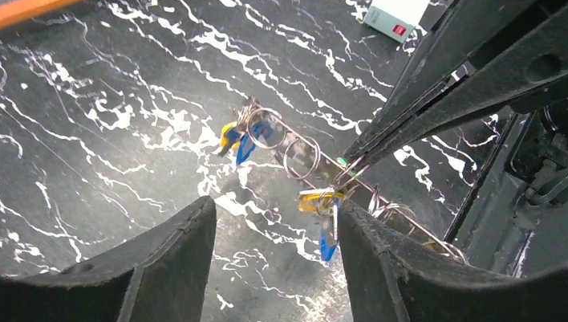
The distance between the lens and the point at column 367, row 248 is 10.0 centimeters.
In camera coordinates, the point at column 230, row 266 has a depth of 30.0 centimeters.
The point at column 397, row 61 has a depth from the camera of 40.0 centimeters.
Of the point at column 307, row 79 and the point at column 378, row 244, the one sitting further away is the point at column 307, row 79.
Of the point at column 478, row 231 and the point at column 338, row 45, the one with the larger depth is the point at column 338, row 45.
